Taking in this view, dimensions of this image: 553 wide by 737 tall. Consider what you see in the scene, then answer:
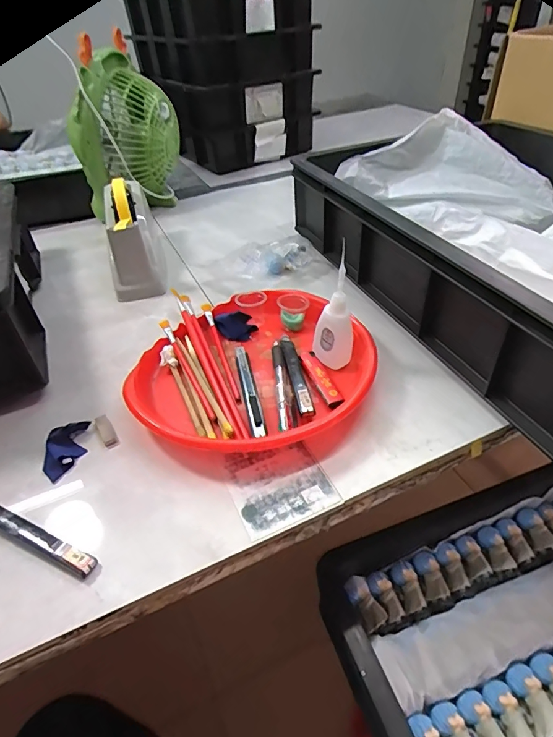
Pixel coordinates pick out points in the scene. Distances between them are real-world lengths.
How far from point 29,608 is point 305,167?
59.5 cm

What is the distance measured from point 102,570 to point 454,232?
0.44 metres

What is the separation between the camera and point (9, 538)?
1.116 ft

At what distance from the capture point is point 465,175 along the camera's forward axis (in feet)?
2.27

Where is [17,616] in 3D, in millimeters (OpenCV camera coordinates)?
(-180, 172, 300)

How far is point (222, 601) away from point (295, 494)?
69.4 cm

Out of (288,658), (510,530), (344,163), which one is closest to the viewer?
(510,530)

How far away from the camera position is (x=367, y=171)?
686mm

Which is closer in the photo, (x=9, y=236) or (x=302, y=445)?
(x=302, y=445)

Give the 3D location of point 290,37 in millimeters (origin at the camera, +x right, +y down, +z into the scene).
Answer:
(30, -706, 923)

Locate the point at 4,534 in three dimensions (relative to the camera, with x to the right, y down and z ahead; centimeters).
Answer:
(-21.7, 13.2, 34.5)

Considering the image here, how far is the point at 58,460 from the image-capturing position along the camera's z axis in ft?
1.28

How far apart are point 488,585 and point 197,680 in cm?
68.1

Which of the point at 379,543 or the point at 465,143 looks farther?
the point at 465,143

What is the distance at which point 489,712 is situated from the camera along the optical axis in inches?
15.25

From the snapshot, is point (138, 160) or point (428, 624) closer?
point (428, 624)

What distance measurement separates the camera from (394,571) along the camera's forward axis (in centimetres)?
48.9

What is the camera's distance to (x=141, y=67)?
3.444 ft

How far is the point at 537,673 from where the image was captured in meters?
0.41

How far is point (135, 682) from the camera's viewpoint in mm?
836

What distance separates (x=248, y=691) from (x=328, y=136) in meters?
1.45

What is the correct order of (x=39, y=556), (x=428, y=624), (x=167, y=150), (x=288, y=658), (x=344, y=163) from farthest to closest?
1. (x=288, y=658)
2. (x=167, y=150)
3. (x=344, y=163)
4. (x=428, y=624)
5. (x=39, y=556)

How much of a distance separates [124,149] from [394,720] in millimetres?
848
